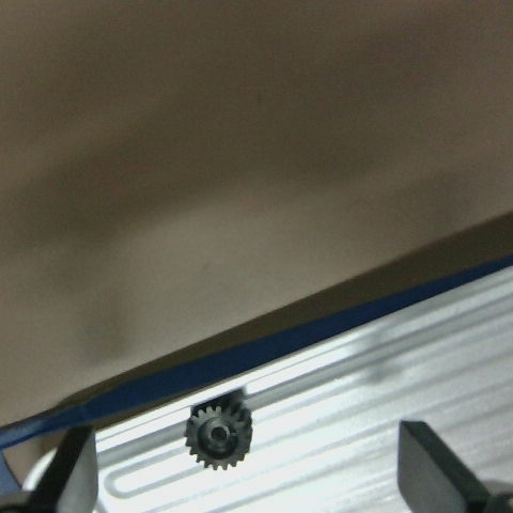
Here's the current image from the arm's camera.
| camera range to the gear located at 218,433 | 6 in. |
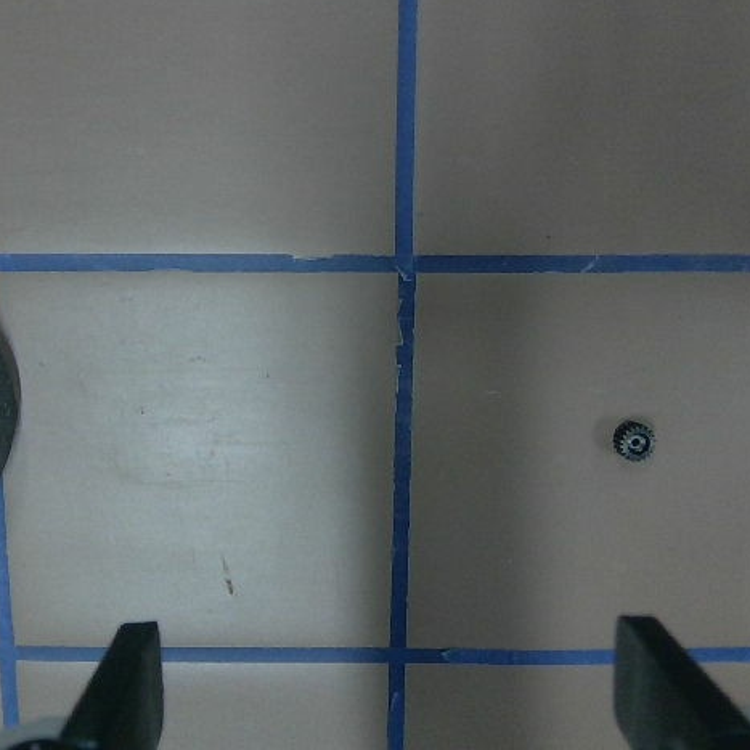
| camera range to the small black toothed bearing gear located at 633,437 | 17 in. |
